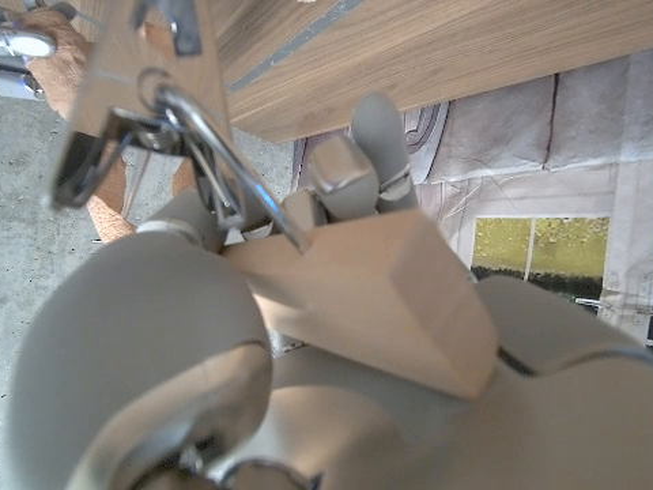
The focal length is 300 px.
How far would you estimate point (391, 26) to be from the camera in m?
0.39

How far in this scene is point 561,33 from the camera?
1.202ft

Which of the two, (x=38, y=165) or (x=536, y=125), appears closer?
(x=536, y=125)

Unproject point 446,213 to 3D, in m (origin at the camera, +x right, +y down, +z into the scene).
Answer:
(0.209, -0.051, 0.545)

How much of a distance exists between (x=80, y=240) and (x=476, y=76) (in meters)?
0.84

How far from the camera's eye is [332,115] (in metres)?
0.68

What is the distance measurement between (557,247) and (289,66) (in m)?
0.47

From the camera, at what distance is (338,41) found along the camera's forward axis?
1.430ft

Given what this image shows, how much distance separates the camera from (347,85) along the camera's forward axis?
1.792 feet

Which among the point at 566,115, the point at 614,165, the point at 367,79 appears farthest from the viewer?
the point at 367,79

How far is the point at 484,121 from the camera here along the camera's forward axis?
1.682ft

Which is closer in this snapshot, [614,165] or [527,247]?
[614,165]

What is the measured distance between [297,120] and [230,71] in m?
0.21

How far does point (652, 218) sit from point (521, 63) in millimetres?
231

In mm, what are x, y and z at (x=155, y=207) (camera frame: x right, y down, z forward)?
(-439, -87, 754)

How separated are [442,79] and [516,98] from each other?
0.367ft

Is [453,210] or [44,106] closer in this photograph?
[453,210]

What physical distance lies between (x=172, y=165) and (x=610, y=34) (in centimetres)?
82.5

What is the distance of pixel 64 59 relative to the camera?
0.26 metres

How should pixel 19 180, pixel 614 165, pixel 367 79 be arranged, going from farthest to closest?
1. pixel 19 180
2. pixel 367 79
3. pixel 614 165

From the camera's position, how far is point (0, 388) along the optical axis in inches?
23.40

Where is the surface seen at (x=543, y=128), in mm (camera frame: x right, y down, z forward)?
(302, -149, 446)

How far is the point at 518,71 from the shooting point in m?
0.44
